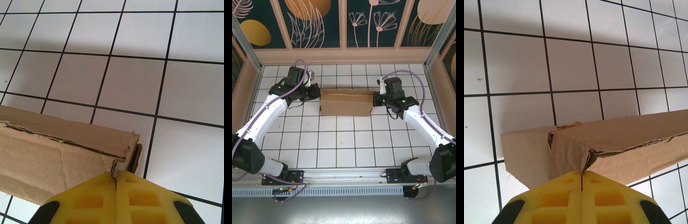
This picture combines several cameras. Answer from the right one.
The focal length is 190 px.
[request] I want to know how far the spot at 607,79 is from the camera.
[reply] Approximately 37.9 centimetres.
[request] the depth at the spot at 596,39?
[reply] Roughly 37.9 centimetres.
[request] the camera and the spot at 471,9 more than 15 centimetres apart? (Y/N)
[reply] Y
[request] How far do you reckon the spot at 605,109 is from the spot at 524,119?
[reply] 15.9 centimetres or so.
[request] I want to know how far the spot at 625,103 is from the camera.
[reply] 39.3 centimetres.
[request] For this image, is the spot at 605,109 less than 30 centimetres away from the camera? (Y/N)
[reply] N
